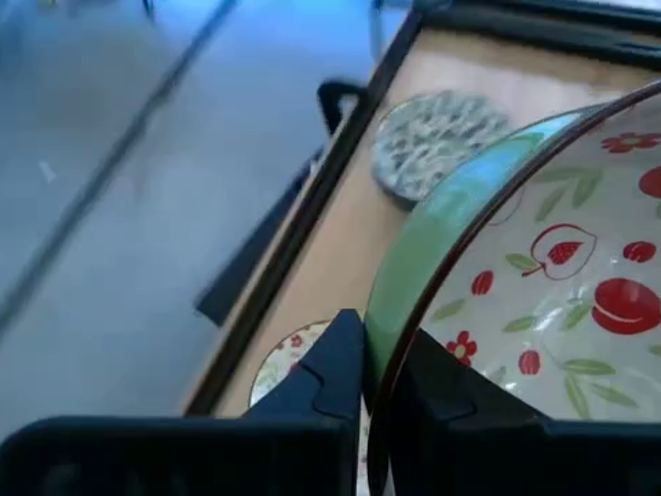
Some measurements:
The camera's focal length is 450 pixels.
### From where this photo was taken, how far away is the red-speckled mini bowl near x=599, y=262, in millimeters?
Around 135 mm.

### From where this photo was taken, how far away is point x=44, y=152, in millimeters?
Around 1864 mm.

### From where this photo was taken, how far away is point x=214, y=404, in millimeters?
Around 444 mm.

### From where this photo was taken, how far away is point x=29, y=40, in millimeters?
Around 2239 mm.

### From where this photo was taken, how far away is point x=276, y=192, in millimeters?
Around 1559 mm.

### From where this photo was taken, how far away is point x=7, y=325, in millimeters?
Around 1519 mm.

